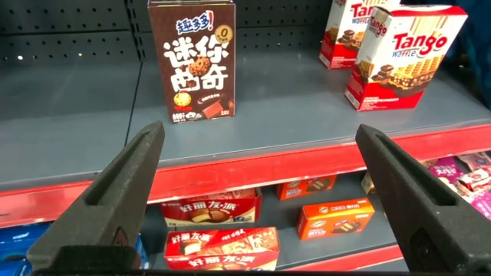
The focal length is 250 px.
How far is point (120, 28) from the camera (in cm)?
41.9
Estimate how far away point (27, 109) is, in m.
0.342
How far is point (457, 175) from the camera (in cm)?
59.7
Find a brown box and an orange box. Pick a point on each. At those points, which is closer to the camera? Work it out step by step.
Brown box: at (192, 57), depth ~ 25.8 cm
Orange box: at (335, 217), depth ~ 51.2 cm
Comparison: 25.8 < 51.2
Closer to the camera: brown box
